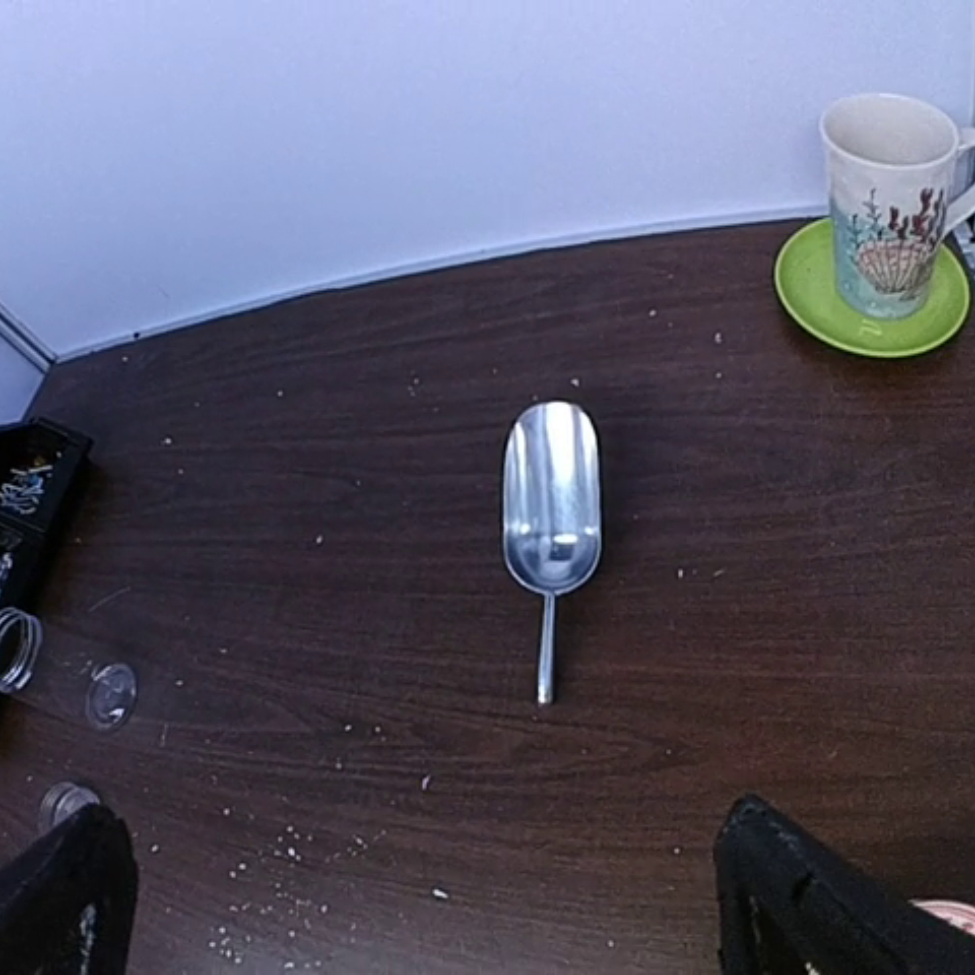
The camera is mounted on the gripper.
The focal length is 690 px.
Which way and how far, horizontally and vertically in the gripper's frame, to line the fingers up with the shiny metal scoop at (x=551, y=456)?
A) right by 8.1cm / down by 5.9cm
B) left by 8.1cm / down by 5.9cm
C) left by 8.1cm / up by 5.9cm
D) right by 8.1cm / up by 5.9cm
A) right by 8.1cm / down by 5.9cm
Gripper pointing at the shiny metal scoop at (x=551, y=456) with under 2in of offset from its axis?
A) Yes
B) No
B) No
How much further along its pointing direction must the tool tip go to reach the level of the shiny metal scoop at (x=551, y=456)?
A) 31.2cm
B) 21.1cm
A) 31.2cm
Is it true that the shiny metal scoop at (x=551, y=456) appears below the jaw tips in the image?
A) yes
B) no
B) no
